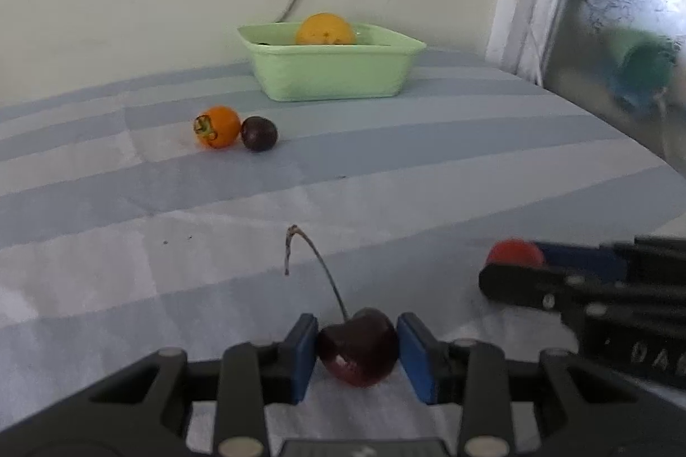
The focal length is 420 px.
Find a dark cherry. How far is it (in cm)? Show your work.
Position in the image: (358, 349)
Edge pixels: (346, 321), (377, 383)
Span in the image = sqrt((377 - 346)^2 + (383 - 321)^2) = 69 px
Physical span: about 2.4 cm
Depth = focal length * physical span / span in the image = 420 * 2.4 / 69 = 14.6 cm
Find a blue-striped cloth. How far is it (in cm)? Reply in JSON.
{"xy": [75, 235], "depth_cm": 19.2}
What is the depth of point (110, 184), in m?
0.231
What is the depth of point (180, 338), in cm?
15.8
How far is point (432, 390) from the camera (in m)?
0.097
